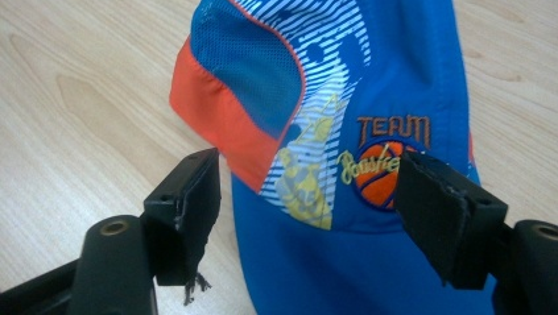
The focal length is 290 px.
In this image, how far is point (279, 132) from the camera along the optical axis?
15.7 centimetres

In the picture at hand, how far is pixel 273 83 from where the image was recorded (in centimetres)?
17.3

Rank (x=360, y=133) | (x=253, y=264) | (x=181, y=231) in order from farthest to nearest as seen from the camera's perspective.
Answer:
(x=253, y=264) → (x=360, y=133) → (x=181, y=231)

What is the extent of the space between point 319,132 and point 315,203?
0.039 meters

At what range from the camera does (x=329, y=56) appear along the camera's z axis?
16.9cm

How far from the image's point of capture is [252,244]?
0.530 feet

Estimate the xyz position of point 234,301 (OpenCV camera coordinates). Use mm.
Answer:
(-25, 81, 160)

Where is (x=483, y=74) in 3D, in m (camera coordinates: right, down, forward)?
(0.159, -0.065, 0.220)

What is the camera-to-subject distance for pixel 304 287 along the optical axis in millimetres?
147

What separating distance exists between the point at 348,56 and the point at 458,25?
14.4cm

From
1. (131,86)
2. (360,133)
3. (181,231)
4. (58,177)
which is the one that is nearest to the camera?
(181,231)

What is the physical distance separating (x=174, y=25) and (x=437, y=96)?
0.206 m

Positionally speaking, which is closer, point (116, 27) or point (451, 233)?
point (451, 233)

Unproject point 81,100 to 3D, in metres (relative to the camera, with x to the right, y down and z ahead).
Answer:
(-0.142, -0.041, 0.204)

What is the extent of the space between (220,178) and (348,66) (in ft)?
0.341

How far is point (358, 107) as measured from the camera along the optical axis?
0.438ft

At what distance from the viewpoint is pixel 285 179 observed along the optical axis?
0.490ft

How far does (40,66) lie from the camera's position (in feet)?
0.701

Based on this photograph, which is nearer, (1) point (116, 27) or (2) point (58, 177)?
(2) point (58, 177)

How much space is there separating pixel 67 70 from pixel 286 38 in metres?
0.169

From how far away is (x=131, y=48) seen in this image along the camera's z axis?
222 millimetres

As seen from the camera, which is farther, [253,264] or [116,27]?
[116,27]

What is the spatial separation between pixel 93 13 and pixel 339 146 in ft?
0.772
